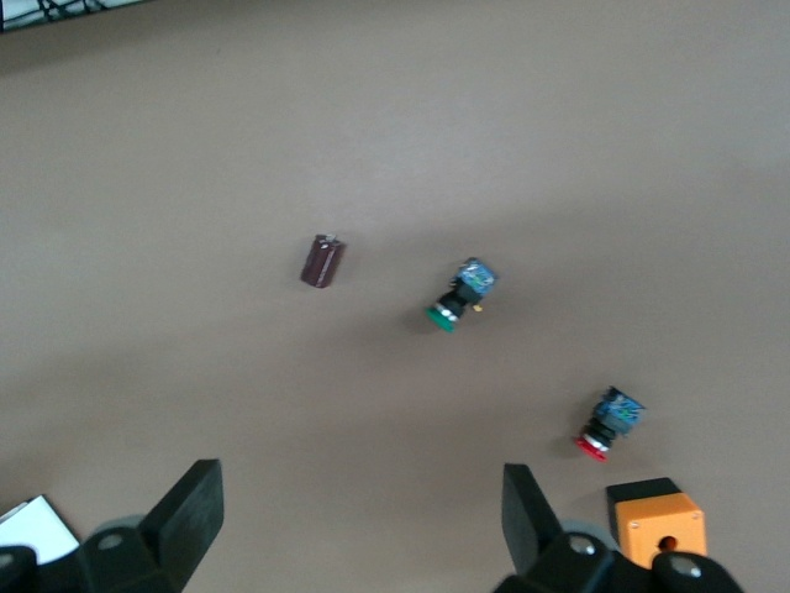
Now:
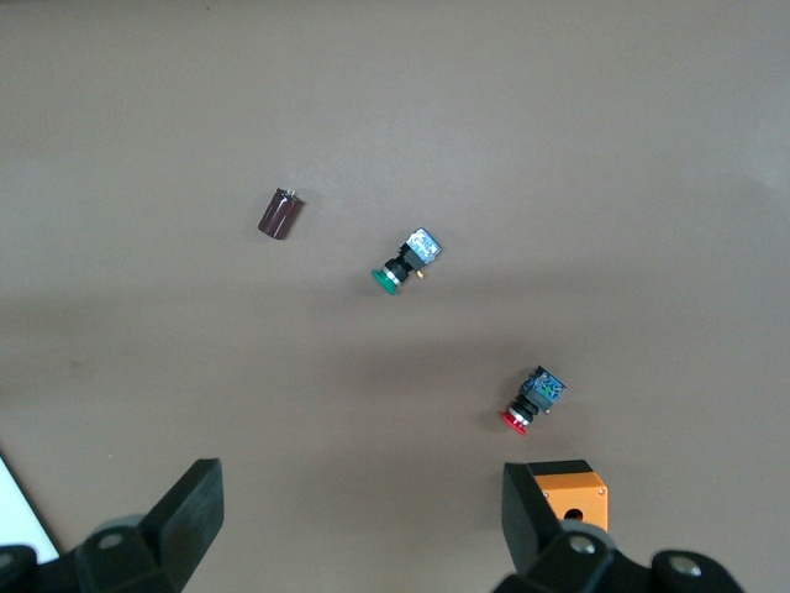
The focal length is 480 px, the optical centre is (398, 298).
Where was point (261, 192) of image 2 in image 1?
[297, 239]
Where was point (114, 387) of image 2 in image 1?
[171, 453]
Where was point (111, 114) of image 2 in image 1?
[132, 177]
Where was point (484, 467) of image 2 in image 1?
[562, 495]
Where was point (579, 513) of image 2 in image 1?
[673, 540]
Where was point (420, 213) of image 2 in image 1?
[469, 242]
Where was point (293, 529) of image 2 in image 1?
[370, 575]
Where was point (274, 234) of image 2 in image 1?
[317, 282]
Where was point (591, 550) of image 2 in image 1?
on the gripper
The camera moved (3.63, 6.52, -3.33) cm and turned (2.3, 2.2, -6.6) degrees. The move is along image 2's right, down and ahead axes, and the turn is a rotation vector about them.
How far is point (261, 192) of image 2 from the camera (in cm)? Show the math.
Same point in image 1: (297, 239)
Lens distortion: small
Corrected for the turn = (297, 239) rotated by (-2.3, -2.2, 6.6) degrees = (285, 246)
Parallax in y = 246 - 192 = 54 px
Pixels from centre = 246 - 298 = -52 px
Depth = (focal length * move down - pixels from centre * move ahead) / parallax = (480 * 6.52 - (-52) * (-3.33)) / 54 = (3129.6 - 173.16) / 54 = 2956.44 / 54 = 54.7 cm
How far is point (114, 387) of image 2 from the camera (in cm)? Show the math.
Same point in image 1: (171, 453)
Lens distortion: small
Corrected for the turn = (171, 453) rotated by (-2.3, -2.2, 6.6) degrees = (127, 449)
Parallax in y = 449 - 387 = 62 px
Pixels from centre = 449 - 298 = 151 px
Depth = (focal length * move down - pixels from centre * move ahead) / parallax = (480 * 6.52 - 151 * (-3.33)) / 62 = (3129.6 - (-502.83)) / 62 = 3632.43 / 62 = 58.6 cm
